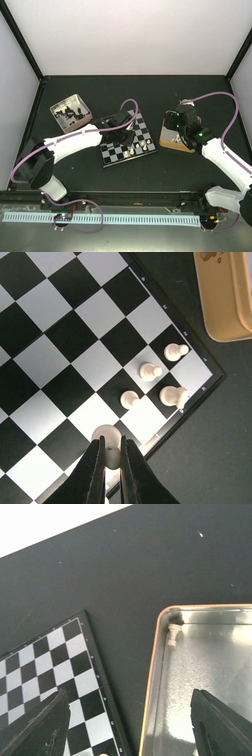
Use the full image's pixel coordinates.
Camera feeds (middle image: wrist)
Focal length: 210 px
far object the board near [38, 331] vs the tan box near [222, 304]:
the tan box
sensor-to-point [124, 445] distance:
3.3 inches
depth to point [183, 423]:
7.7 inches
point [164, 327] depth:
7.5 inches
